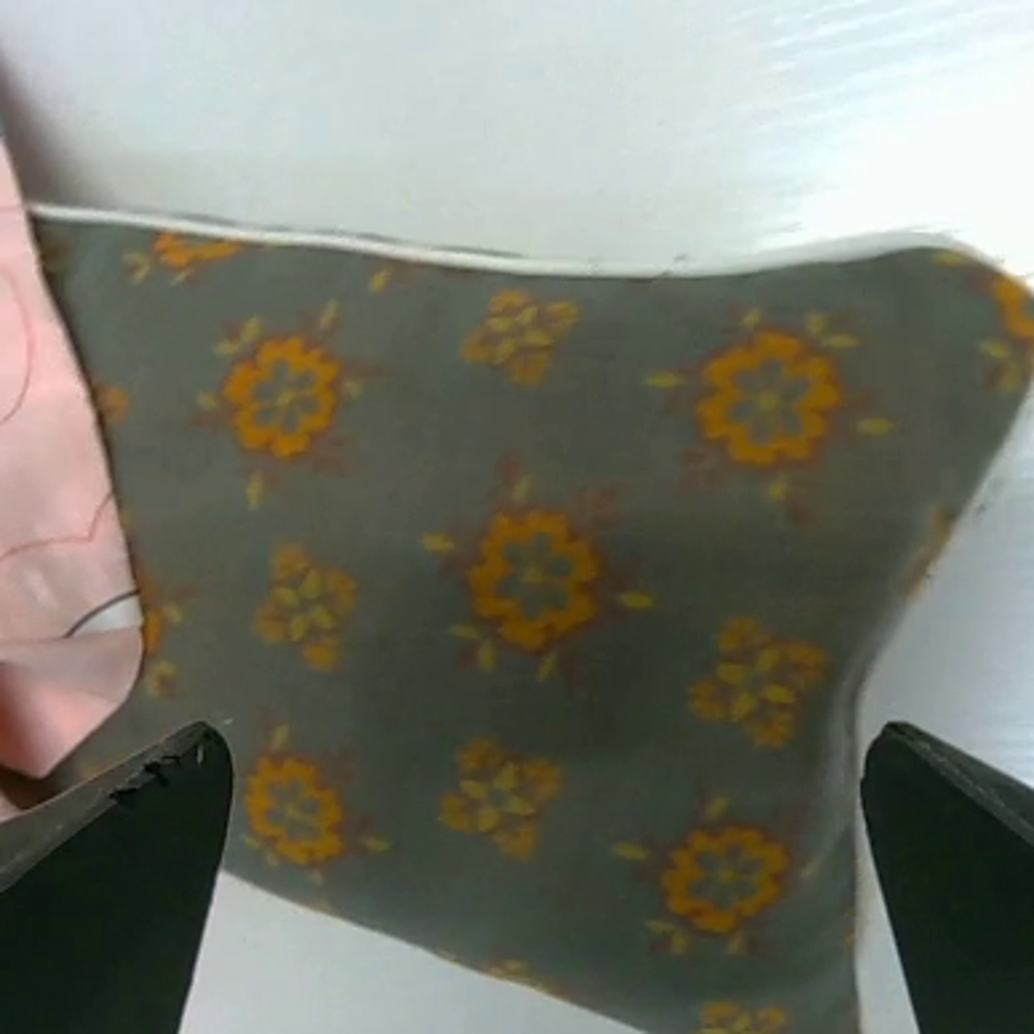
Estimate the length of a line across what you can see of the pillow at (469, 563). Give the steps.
True span ≈ 13.2 cm
Endpoints: (377, 925), (544, 275)
Apparent span = √((544 - 377)² + (925 - 275)²) = 671 px
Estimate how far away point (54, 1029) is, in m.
0.092
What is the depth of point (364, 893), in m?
0.204
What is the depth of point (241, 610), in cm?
19.5
